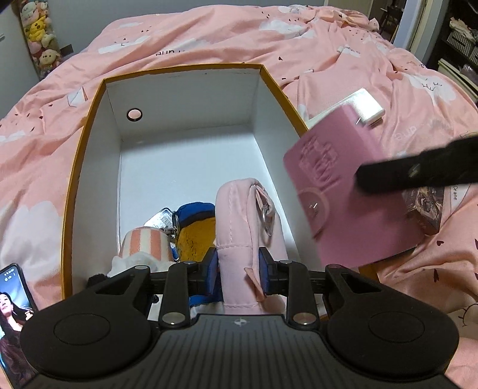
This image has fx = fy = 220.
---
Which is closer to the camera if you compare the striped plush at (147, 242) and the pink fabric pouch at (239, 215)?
the pink fabric pouch
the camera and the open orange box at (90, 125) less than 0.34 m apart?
yes
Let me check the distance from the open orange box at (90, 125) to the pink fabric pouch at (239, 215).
about 0.172 m
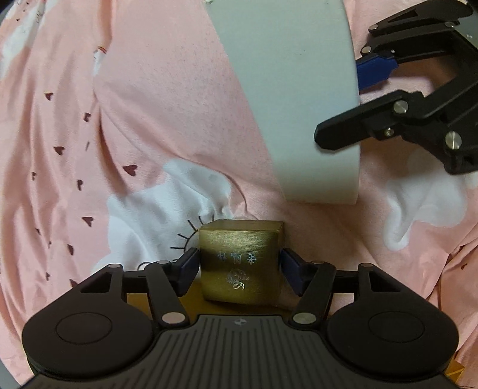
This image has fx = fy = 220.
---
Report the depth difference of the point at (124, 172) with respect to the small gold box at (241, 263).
about 0.032 m
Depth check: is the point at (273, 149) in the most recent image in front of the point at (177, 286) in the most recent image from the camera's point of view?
no
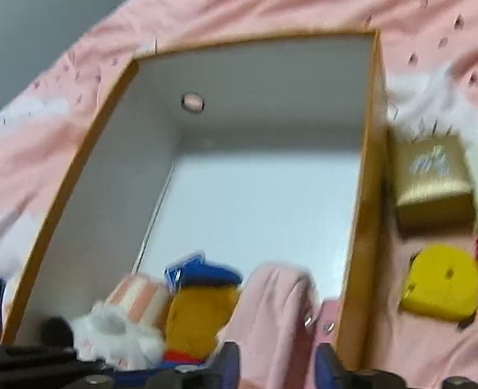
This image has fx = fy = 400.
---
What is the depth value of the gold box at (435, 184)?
about 0.263 m
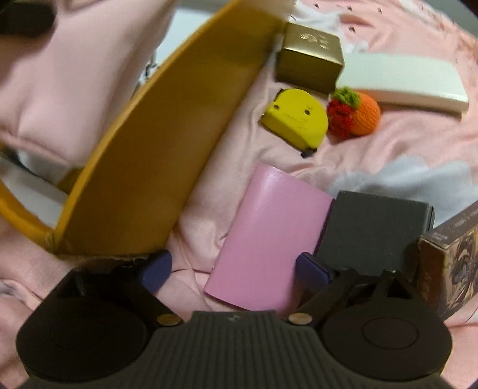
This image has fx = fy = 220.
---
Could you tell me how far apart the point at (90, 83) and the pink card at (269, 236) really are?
about 0.136 m
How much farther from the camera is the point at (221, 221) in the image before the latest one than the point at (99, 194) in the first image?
0.171 m
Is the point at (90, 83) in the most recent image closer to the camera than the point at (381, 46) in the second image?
yes
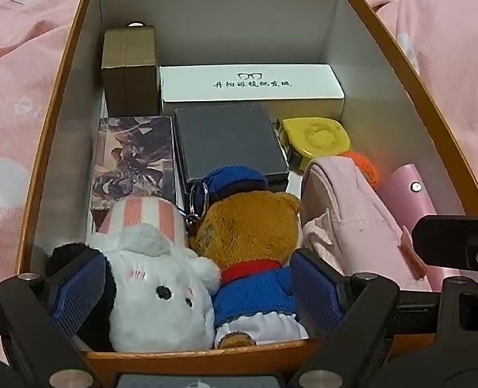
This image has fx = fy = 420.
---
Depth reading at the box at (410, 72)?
about 0.252 m
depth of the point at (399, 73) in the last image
about 0.265 m
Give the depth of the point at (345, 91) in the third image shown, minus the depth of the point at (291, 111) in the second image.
0.231 m
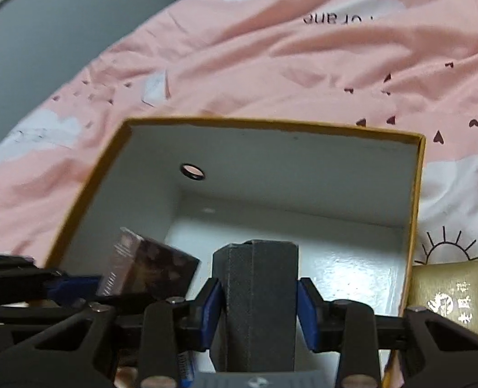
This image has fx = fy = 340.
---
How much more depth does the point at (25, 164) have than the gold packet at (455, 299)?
about 0.194 m
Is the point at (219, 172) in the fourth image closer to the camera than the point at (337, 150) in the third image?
yes
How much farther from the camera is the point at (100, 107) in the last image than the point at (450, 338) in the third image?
0.253 m
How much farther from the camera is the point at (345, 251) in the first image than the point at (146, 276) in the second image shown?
0.048 m
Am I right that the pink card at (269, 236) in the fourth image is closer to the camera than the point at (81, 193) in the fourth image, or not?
no
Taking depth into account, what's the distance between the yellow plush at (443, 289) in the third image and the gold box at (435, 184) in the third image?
about 0.073 m
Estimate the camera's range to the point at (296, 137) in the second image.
about 0.107 m
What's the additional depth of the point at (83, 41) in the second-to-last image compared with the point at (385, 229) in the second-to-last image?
about 0.054 m
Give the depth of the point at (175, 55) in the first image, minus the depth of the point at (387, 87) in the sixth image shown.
0.081 m
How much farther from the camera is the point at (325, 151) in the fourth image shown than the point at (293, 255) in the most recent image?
0.056 m
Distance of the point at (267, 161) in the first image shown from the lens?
about 0.311 m
